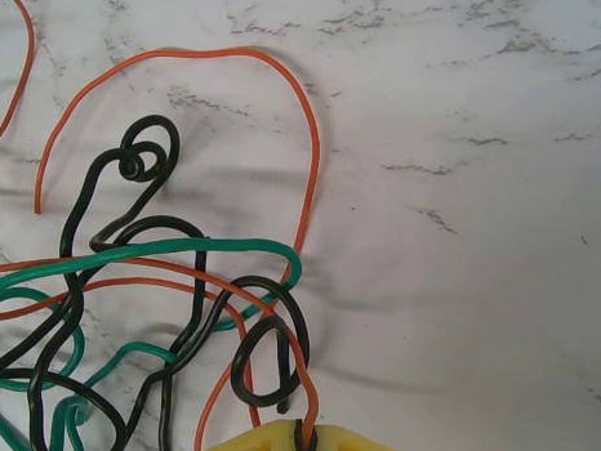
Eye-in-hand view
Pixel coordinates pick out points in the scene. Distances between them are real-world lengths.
(1) How far from the spot at pixel (337, 94) is the spot at pixel (386, 397)? Reply in plain English.
Solution: A string stretched from the spot at pixel (386, 397) to the spot at pixel (337, 94) would measure 79 millimetres.
(2) Say which is more distant from the camera: the spot at pixel (284, 406) or the spot at pixel (197, 36). Reply in plain English.
Solution: Of the spot at pixel (284, 406) and the spot at pixel (197, 36), the more remote from the camera is the spot at pixel (197, 36).
(3) Estimate depth: the spot at pixel (337, 94). Reply in plain English.
Solution: The photo places the spot at pixel (337, 94) at a depth of 137 millimetres.
(4) Which has the larger distance to the camera, the spot at pixel (484, 236) or the spot at pixel (226, 17)? Reply in plain English.
Solution: Depth comparison of the spot at pixel (484, 236) and the spot at pixel (226, 17): the farther is the spot at pixel (226, 17).
(5) Need depth of the spot at pixel (272, 5) from the camera. Reply in plain English.
Solution: In camera coordinates, the spot at pixel (272, 5) has a depth of 149 millimetres.
